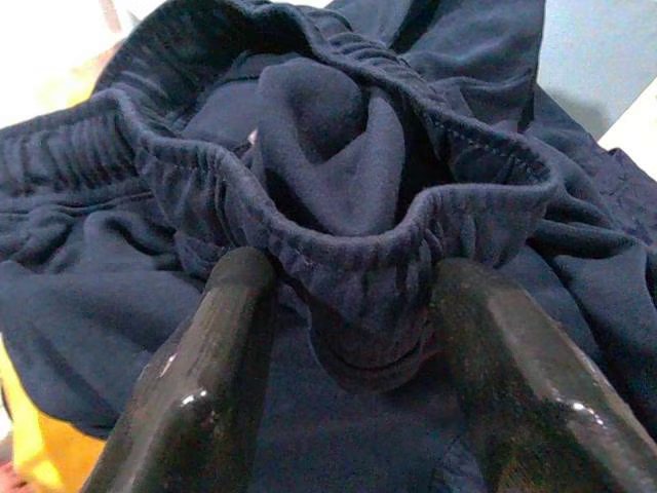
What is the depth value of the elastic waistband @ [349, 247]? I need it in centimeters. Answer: Close to 8.1 cm.
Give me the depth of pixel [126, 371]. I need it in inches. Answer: Maybe 4.7 in.
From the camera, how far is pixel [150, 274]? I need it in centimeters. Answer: 12.8 cm, roughly.
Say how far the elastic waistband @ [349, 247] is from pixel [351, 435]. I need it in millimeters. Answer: Straight line: 75 mm.
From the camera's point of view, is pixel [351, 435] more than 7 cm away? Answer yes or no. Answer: Yes.
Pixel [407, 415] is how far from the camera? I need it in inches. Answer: I'd say 5.0 in.
